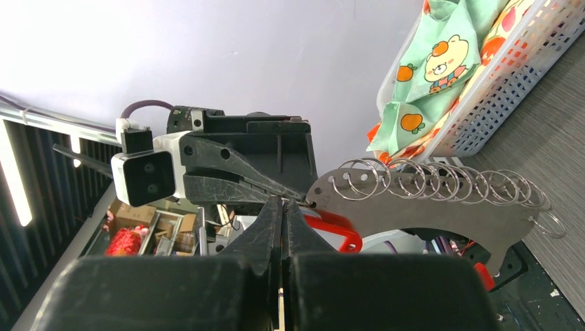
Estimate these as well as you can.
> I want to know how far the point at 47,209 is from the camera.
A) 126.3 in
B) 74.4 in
A
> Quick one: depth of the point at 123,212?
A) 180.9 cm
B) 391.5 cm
B
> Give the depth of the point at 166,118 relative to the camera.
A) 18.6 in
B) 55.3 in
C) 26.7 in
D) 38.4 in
C
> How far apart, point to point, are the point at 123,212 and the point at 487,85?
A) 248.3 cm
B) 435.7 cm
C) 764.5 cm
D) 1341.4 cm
B
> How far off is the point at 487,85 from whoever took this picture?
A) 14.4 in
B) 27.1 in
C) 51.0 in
A
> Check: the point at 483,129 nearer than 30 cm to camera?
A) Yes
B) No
B
